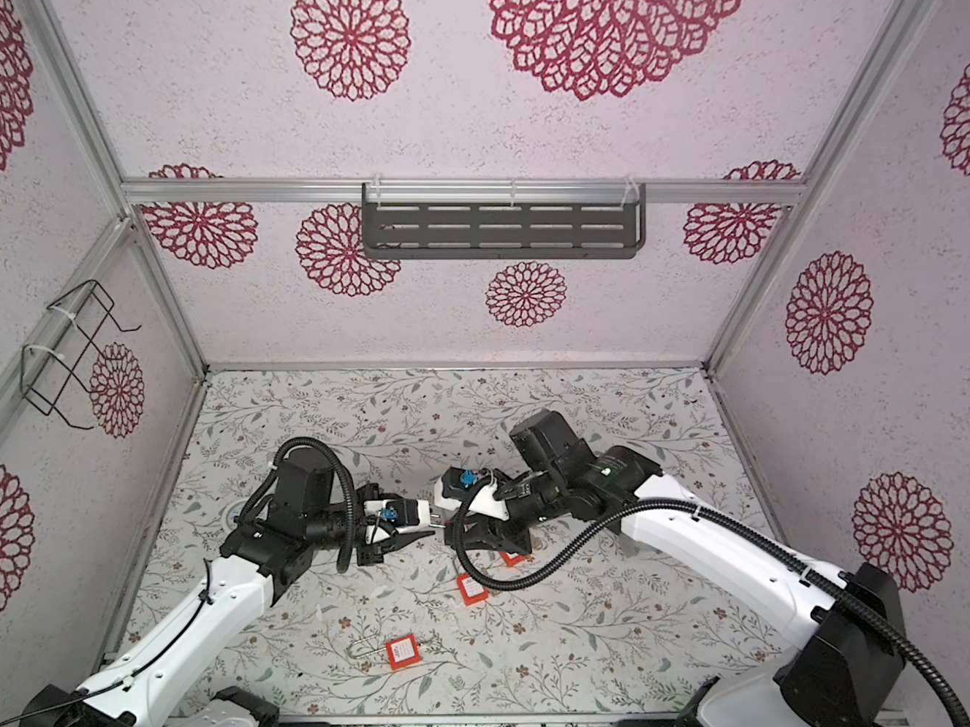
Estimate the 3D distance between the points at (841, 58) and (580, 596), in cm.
91.4
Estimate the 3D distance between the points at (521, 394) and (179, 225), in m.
0.752
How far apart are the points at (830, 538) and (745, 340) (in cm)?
45.1
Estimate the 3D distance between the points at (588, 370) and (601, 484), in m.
0.729
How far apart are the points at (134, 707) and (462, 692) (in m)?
0.513
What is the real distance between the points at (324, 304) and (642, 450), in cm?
72.2
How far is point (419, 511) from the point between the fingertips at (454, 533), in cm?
12.5
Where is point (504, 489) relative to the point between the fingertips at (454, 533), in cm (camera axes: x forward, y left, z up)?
-9.8, -5.6, 7.3
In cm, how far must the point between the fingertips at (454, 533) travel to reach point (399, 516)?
14.7
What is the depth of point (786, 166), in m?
0.937
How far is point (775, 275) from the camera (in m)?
1.060
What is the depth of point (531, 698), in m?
0.809
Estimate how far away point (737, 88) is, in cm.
84.3
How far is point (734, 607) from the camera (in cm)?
89.2
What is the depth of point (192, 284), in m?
1.101
